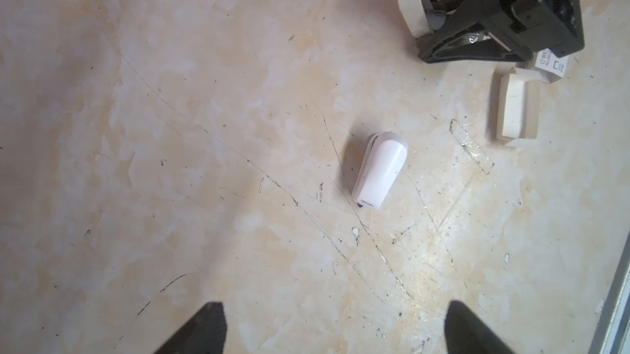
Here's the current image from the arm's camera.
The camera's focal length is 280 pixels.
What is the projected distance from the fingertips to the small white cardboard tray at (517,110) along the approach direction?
7.6 inches

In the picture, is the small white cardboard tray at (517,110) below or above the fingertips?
above

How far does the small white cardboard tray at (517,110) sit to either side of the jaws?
right 7.0 inches

